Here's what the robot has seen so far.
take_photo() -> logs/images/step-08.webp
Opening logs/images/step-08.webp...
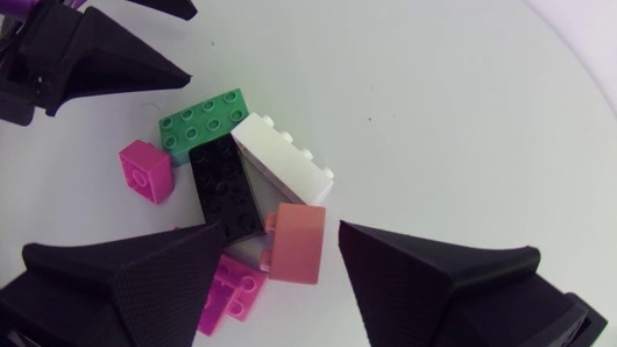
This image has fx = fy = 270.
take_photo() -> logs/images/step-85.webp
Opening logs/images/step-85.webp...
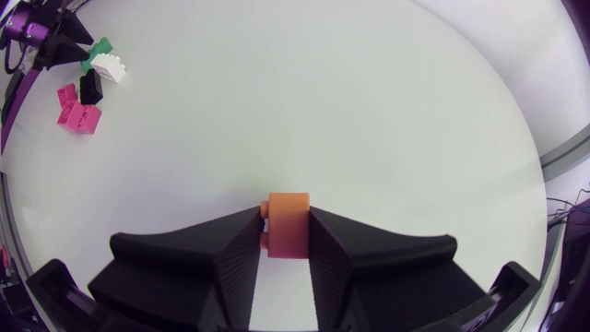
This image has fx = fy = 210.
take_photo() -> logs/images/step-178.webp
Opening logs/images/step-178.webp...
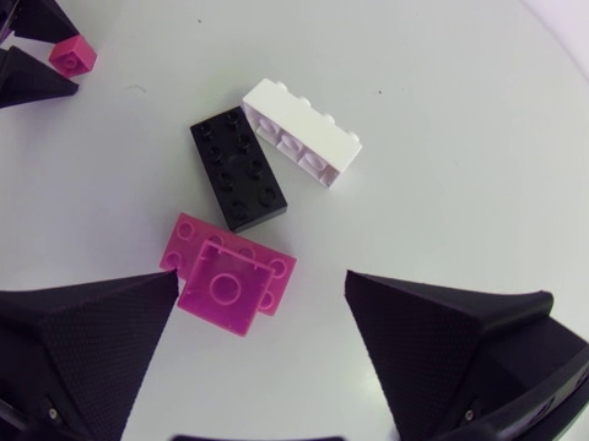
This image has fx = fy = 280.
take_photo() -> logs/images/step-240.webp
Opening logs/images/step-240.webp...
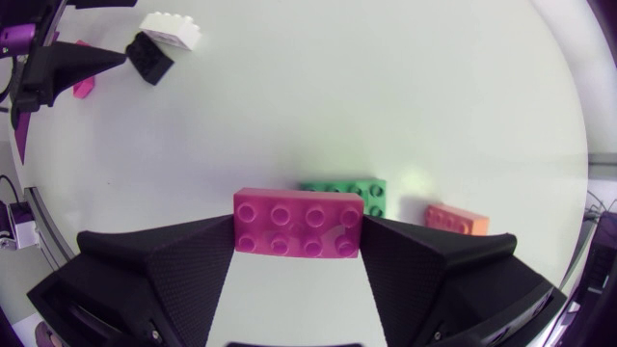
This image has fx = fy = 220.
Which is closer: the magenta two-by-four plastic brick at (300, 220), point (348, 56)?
Should be the magenta two-by-four plastic brick at (300, 220).

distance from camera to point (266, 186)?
Around 173 millimetres.

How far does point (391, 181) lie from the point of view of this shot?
Looks like 170 millimetres.

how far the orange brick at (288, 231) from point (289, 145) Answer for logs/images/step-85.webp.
Best guess: 87 millimetres.

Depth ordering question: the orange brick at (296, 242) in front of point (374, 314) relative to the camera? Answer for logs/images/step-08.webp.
No.

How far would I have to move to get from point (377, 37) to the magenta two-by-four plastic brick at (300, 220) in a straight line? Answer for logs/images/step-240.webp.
Estimated: 172 millimetres.

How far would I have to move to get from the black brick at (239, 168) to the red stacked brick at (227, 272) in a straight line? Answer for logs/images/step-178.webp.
Roughly 56 millimetres in a straight line.

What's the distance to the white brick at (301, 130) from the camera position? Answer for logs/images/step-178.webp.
The white brick at (301, 130) sits about 132 millimetres away.

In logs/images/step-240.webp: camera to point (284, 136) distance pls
172 millimetres.

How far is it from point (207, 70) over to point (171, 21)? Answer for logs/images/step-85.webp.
About 153 millimetres apart.

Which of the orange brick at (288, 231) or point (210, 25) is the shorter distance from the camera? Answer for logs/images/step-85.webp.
That would be the orange brick at (288, 231).

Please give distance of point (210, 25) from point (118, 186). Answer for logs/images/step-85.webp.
They're about 233 millimetres apart.

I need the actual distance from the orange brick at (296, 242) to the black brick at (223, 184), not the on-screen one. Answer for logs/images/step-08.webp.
approx 64 millimetres

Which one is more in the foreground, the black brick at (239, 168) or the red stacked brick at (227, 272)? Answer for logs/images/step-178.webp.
Looks like the red stacked brick.

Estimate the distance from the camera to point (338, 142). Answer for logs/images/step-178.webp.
Approximately 132 millimetres.

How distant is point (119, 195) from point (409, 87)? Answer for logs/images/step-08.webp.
Around 246 millimetres.

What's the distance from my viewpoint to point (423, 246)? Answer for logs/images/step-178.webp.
I'd estimate 160 millimetres.

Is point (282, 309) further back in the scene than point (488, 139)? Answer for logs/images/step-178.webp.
No.

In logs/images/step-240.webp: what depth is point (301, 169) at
It's 172 millimetres away.

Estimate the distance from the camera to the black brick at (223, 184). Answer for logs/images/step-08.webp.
Close to 151 millimetres.

